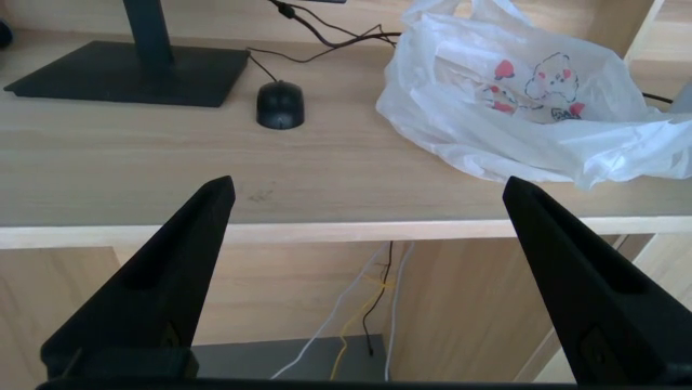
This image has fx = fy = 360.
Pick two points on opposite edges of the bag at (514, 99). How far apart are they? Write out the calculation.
Real span ≈ 28.0 cm
Endpoints: (399, 43), (675, 178)
Apparent span = √((675 − 399)² + (178 − 43)²) = 307 px
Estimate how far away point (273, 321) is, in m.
1.095
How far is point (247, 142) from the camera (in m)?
0.344
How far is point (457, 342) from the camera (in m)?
0.659
